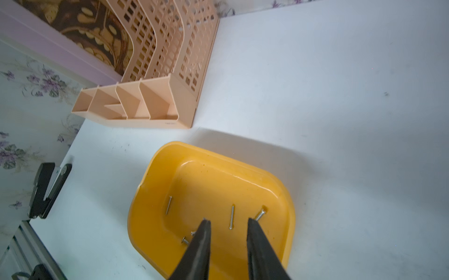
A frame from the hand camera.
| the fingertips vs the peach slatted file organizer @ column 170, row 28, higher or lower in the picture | lower |
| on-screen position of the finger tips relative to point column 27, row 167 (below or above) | below |
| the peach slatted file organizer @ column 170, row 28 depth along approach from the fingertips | 15.8 in |
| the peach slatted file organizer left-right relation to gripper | left |
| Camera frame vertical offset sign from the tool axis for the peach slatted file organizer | up |
